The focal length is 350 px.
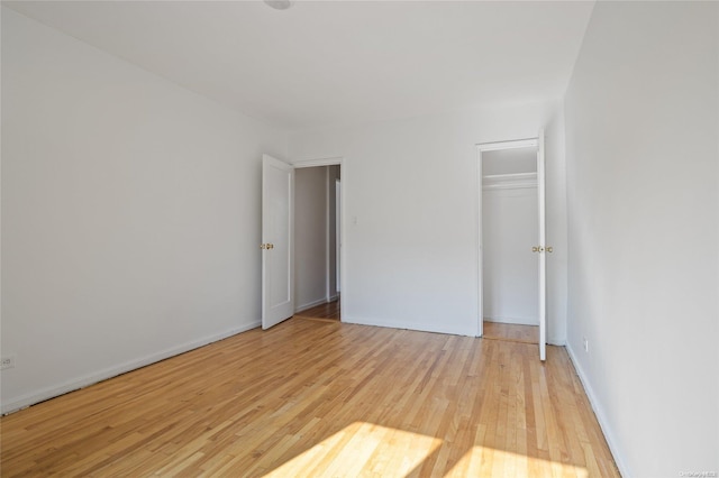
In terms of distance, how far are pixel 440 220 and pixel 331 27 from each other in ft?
7.92

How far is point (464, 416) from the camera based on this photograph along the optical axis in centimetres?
216

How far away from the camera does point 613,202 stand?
71.6 inches

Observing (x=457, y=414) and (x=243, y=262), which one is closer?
(x=457, y=414)

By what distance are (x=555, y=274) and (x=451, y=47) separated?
248 centimetres

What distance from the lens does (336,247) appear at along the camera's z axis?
6.40 m

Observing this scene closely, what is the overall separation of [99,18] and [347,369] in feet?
10.3

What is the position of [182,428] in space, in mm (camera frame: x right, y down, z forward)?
(-1029, 1100, 2039)

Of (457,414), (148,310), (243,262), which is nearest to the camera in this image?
(457,414)

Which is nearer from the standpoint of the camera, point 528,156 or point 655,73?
point 655,73

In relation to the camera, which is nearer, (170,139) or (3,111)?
(3,111)

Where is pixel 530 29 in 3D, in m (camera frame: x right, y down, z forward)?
(1.22, -1.49, 2.49)

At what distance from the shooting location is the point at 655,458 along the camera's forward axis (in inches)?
49.0

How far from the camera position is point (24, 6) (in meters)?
2.23

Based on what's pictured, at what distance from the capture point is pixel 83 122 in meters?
2.65

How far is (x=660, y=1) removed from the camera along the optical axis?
1.22 metres

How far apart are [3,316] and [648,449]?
3470mm

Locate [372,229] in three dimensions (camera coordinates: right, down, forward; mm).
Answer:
(167, -123, 4527)

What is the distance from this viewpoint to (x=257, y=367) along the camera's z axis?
302 cm

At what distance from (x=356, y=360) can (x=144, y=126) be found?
9.23 feet

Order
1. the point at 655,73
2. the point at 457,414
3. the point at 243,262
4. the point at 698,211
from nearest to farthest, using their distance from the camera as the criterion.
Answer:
the point at 698,211
the point at 655,73
the point at 457,414
the point at 243,262

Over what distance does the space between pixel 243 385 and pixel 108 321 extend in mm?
1224

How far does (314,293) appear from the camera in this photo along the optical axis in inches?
227
